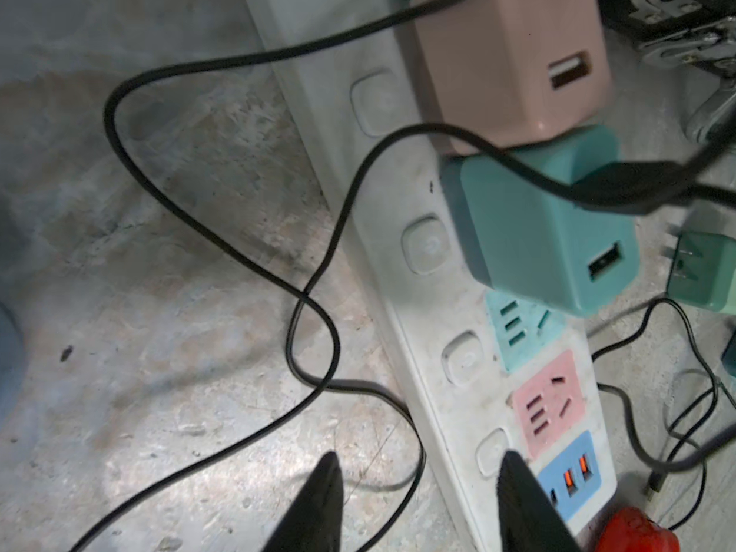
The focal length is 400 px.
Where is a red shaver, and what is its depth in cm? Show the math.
Pixel: (637, 551)
Edge pixels: (592, 546), (679, 546)
Apparent size = 679 - 592 = 87 px
Real size ≈ 5.0 cm
Distance from the camera = focal length × real size / apparent size = 400 × 5.0 / 87 = 23.0 cm
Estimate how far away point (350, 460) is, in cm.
15.8
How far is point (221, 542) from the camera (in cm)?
13.9
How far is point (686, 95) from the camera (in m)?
0.226
